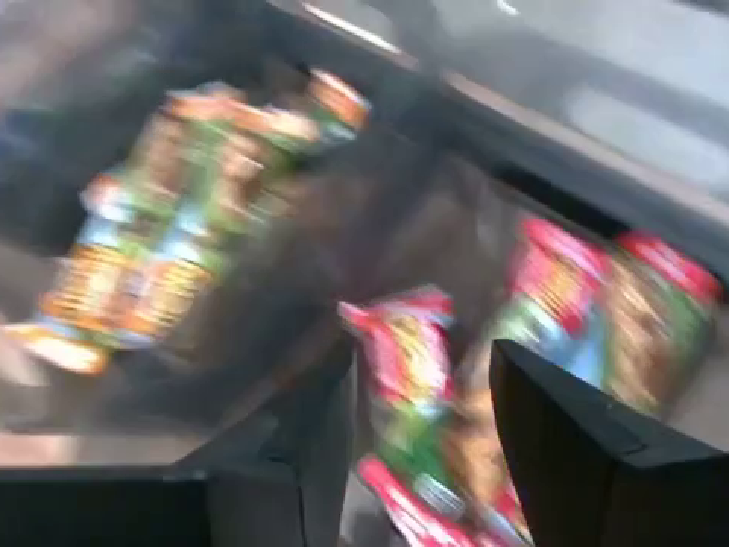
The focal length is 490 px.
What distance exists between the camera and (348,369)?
0.087 m

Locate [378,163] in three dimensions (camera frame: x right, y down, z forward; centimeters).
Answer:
(0.7, -5.6, 24.9)

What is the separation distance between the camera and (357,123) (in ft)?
0.811

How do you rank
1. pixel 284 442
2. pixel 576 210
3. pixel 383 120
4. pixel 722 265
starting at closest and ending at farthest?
pixel 284 442 → pixel 722 265 → pixel 576 210 → pixel 383 120

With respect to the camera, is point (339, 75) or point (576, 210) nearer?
point (576, 210)

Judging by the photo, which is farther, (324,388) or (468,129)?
(468,129)

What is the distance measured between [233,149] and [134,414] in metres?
0.118

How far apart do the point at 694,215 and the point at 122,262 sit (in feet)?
0.711

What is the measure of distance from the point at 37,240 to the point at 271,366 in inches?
5.62

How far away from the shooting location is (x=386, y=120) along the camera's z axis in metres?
0.247

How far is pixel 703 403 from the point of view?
0.174 meters

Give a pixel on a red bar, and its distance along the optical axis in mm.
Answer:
(406, 373), 184 mm

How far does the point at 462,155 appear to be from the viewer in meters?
0.232

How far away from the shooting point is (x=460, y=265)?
0.218 meters

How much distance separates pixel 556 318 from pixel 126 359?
0.165 meters

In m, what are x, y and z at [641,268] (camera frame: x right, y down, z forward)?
(0.106, -0.002, 0.183)

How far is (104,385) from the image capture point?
0.190m

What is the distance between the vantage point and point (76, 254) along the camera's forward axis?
0.696 feet
